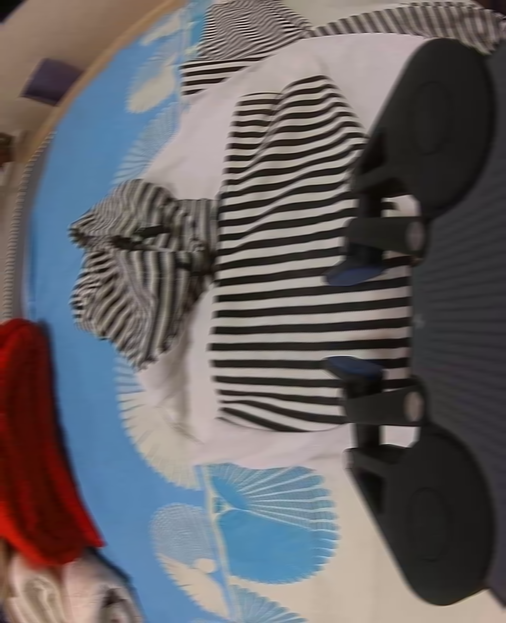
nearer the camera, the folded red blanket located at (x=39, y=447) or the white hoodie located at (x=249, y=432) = The white hoodie.
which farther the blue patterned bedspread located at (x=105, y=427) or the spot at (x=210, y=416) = The blue patterned bedspread located at (x=105, y=427).
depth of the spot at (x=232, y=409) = 27.9 centimeters.
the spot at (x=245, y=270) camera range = 27.2 centimeters.
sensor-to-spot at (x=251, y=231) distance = 27.1 centimeters.
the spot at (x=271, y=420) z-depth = 25.4 centimeters.
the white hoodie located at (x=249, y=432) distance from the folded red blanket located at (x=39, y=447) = 52.1 centimeters.
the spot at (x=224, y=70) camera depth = 29.1 centimeters.
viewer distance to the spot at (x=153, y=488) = 35.2 centimeters.
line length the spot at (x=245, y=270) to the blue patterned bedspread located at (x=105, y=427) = 36.0 centimeters.
